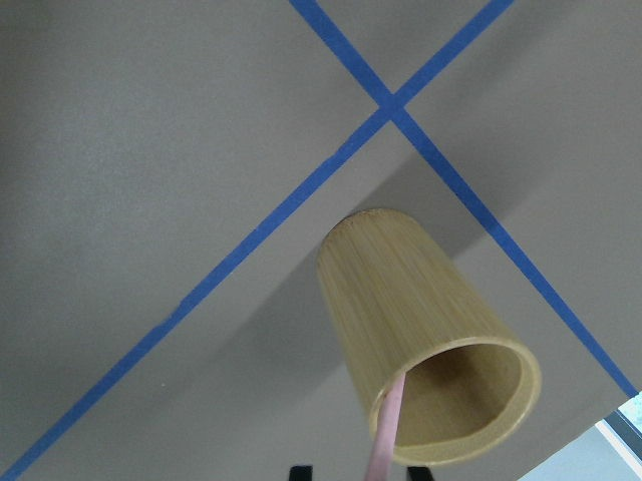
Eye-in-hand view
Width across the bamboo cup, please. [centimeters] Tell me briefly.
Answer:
I'd put it at 7.3 centimetres.
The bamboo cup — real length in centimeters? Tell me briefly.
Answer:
close to 14.5 centimetres
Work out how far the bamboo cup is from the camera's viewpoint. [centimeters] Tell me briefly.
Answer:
Close to 20.1 centimetres.
